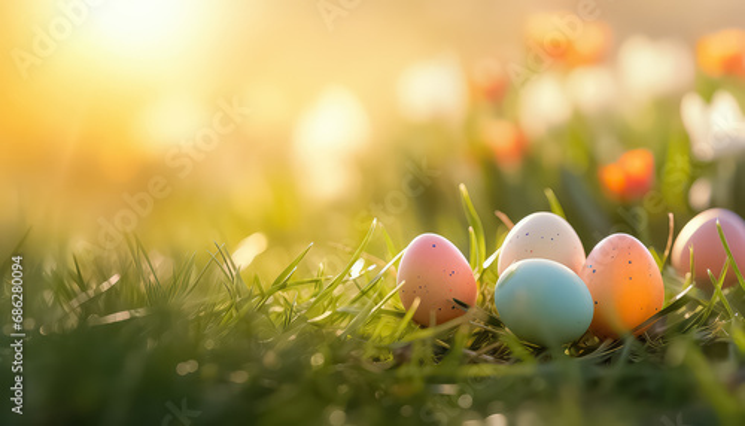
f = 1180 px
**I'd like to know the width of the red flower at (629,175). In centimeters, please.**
4.3 centimeters

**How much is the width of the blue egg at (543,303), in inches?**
1.8 inches

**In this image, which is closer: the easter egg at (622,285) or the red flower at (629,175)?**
the easter egg

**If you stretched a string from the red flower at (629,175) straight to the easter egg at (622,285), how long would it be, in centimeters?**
26.1 centimeters

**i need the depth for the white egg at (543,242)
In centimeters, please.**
68.4 centimeters

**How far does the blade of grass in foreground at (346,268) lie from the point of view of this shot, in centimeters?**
65.3 centimeters

